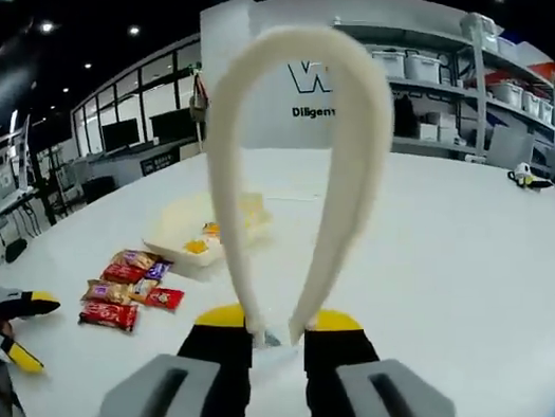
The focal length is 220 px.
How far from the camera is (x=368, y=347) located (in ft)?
0.23

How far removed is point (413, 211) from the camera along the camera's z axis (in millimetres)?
384

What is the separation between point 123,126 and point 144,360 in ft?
9.87

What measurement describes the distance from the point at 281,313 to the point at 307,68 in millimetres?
2677

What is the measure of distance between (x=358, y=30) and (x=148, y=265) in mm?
2394

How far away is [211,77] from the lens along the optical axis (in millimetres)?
2280

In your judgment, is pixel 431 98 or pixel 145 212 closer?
pixel 145 212

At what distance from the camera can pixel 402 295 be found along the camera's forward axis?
0.20 metres

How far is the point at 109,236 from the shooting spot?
0.36 m

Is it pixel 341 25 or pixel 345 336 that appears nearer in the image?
pixel 345 336

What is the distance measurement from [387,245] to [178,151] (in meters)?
2.43

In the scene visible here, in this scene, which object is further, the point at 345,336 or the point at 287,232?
the point at 287,232

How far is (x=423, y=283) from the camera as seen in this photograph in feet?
0.70

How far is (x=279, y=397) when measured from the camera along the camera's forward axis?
12.3 centimetres

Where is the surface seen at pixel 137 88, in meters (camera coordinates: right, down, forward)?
(-2.685, -2.308, 3.215)

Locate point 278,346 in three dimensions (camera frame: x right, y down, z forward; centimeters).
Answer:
(0.1, 12.1, 16.9)

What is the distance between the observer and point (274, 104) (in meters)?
2.49

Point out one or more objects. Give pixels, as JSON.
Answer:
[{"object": "shallow cream container", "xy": [201, 234]}]
